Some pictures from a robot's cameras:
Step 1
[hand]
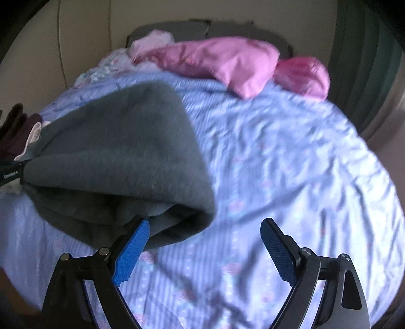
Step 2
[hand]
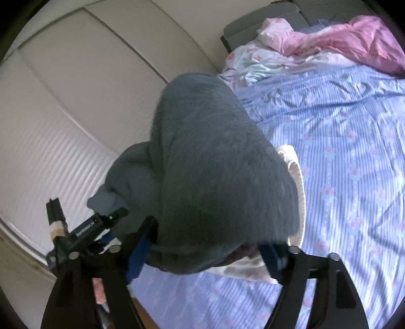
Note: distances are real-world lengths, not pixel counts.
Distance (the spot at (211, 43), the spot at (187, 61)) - 46.6 centimetres.
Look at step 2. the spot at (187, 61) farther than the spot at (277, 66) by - 94.0 centimetres.
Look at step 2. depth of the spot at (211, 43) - 145.2 centimetres.
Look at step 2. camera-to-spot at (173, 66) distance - 128.8 centimetres.
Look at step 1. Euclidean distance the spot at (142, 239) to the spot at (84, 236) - 13.2 centimetres.
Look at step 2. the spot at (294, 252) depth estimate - 6.6 centimetres.
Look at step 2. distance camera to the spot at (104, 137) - 88.6 centimetres.
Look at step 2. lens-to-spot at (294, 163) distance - 18.5 centimetres.
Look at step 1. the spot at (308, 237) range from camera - 17.9 centimetres.
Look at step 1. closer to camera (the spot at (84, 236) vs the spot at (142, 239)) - The spot at (142, 239).
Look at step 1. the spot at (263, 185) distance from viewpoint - 23.1 centimetres.
